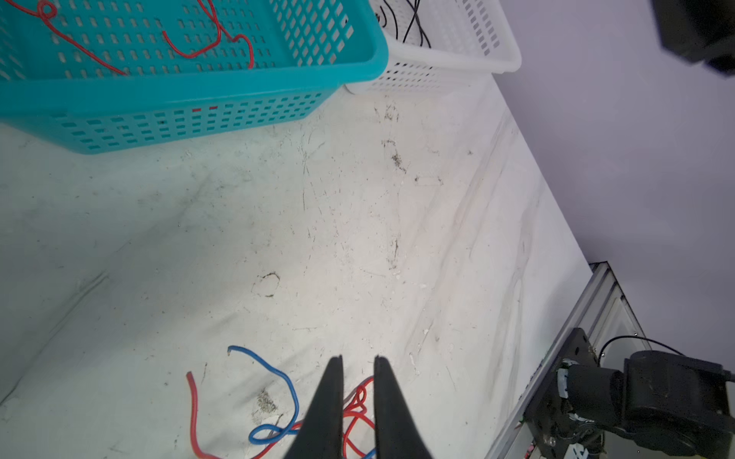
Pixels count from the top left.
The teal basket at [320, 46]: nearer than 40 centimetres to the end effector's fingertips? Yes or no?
Yes
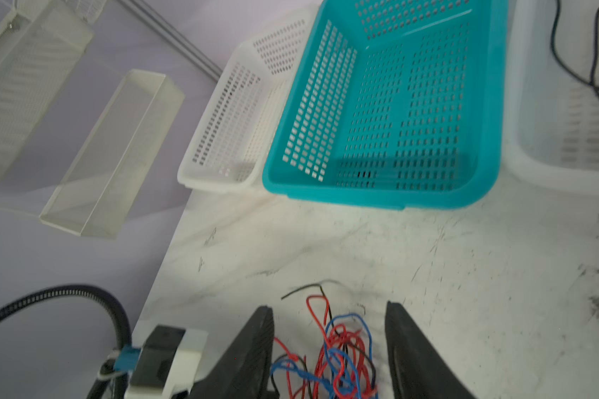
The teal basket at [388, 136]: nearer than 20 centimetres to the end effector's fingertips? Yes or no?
No
